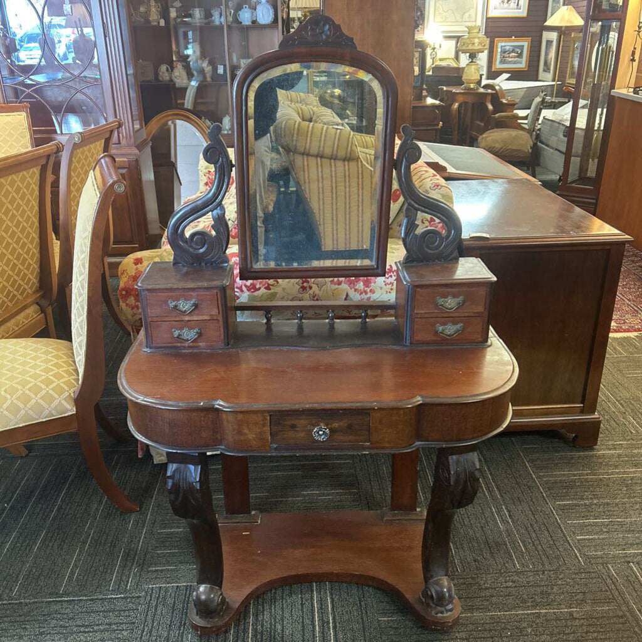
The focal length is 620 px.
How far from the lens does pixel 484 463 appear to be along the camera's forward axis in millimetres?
2092

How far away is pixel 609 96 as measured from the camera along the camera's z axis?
4.51 m

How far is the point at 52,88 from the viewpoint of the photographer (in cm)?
377

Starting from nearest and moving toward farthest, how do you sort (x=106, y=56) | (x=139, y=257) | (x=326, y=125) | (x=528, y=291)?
(x=326, y=125), (x=528, y=291), (x=139, y=257), (x=106, y=56)

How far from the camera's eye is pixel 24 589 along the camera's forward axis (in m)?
1.63

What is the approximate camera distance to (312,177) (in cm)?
132

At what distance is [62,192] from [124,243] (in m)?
1.51

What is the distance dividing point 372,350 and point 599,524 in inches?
39.8

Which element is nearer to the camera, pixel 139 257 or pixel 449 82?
pixel 139 257

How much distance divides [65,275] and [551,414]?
1929 mm

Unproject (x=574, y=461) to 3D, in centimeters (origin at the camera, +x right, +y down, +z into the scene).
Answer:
(86, 48, 210)

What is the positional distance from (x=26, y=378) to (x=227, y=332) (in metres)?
0.69

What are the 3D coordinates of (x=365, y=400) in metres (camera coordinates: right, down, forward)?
(0.08, 0.15, 1.15)

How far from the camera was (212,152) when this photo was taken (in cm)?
126

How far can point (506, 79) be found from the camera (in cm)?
892

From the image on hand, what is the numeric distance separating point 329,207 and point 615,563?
4.07 ft

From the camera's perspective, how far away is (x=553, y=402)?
83.6 inches

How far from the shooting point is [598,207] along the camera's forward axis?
182 inches

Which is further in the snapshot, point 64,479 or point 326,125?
point 64,479

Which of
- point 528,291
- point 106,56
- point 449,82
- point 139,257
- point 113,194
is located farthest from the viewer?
point 449,82

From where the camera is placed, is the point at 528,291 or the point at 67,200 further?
the point at 67,200

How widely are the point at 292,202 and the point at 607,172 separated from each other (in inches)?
152

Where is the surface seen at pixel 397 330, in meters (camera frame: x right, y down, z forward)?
(0.17, 0.02, 1.41)
